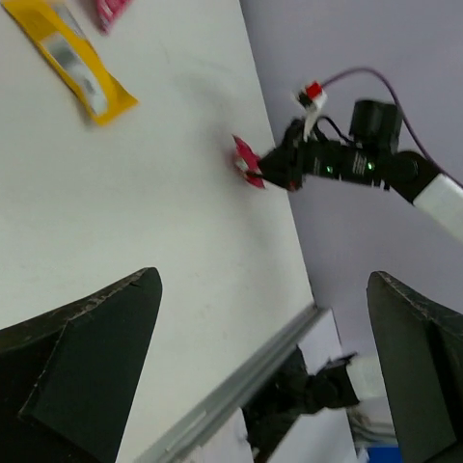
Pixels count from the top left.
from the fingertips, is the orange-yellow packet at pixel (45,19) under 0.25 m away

No.

